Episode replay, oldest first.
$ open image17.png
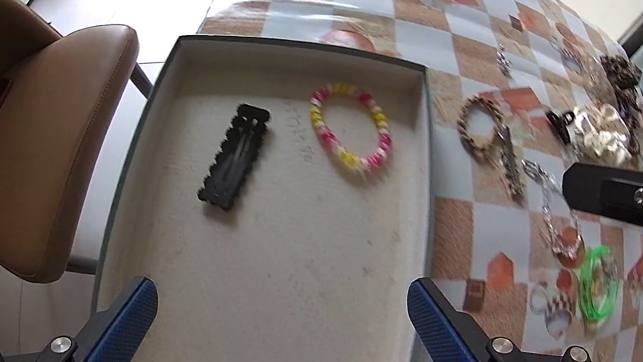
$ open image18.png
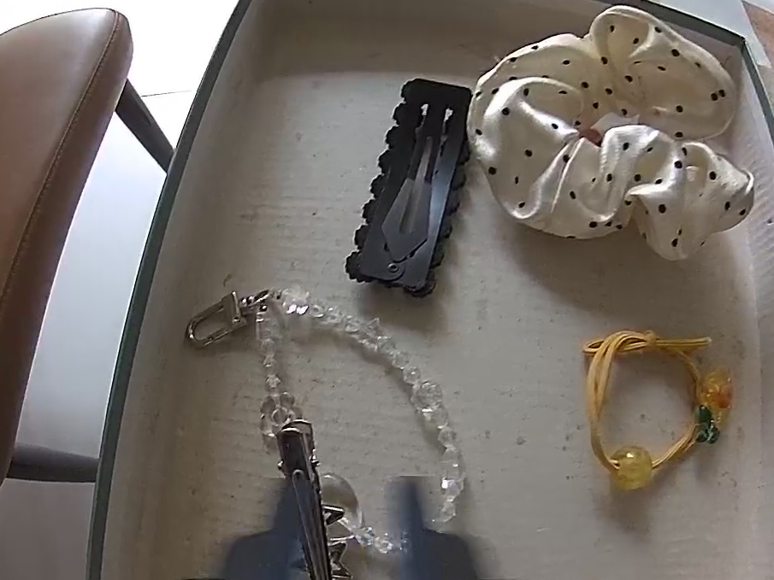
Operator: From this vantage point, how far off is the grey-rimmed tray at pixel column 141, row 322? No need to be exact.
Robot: Approximately 138 mm.
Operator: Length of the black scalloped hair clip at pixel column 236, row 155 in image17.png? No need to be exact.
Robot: Approximately 81 mm.
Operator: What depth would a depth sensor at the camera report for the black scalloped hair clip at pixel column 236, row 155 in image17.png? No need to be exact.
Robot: Approximately 223 mm.
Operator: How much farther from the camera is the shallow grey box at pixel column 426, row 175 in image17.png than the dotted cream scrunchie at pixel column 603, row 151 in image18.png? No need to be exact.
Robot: 53 mm.
